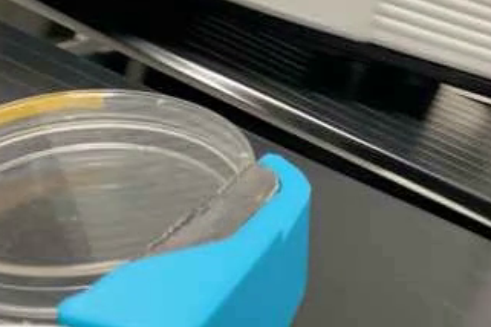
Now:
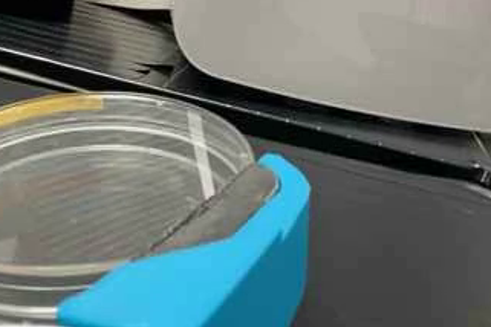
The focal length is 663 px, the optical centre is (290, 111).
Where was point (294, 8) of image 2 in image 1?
out of view
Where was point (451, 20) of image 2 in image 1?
out of view
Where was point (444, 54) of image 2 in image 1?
out of view
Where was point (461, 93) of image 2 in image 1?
out of view
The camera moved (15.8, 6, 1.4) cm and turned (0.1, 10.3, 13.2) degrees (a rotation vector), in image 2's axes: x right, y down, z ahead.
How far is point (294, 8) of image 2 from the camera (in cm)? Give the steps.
Match in image 1: out of view, so can't triangulate
Estimated depth ≈ 30.7 cm
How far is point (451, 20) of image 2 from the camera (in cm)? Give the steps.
Match in image 1: out of view, so can't triangulate
Estimated depth ≈ 31.5 cm
